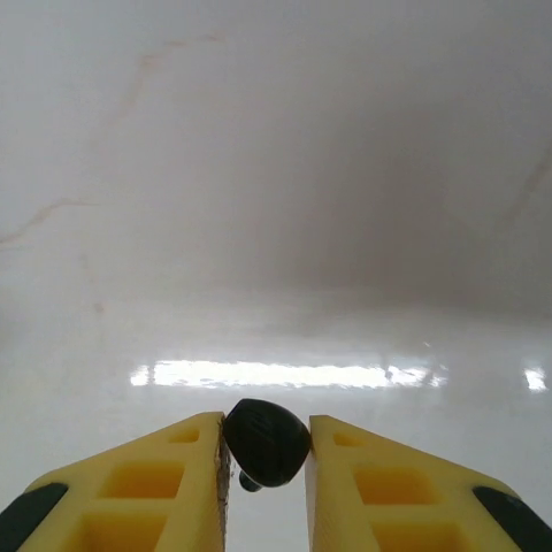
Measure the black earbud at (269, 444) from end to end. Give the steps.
Actual size ≈ 1.6 cm
Edge pixels: (253, 399), (284, 483)
Apparent size = √((284 - 253)² + (483 - 399)²) = 90 px
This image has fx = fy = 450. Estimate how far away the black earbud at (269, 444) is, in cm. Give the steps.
Distance = focal length · actual size / apparent size = 450 · 1.6 / 90 = 8.0 cm
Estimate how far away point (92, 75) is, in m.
0.127
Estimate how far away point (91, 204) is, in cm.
13.7
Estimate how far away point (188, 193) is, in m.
0.129
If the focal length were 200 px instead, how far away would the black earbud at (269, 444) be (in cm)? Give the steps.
Distance = focal length · actual size / apparent size = 200 · 1.6 / 90 = 3.6 cm
